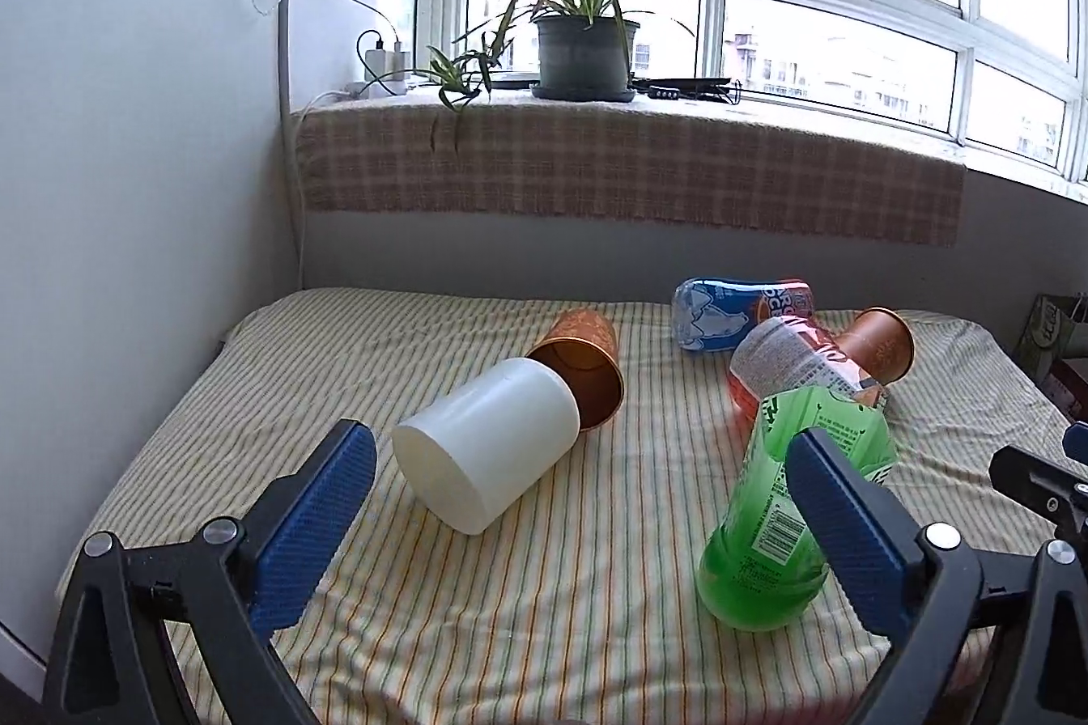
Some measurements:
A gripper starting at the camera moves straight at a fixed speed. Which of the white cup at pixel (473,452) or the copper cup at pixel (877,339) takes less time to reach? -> the white cup
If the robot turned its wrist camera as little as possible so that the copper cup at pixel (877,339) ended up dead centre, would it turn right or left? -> right
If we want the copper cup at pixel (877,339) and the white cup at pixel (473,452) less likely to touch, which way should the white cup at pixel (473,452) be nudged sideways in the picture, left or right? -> left
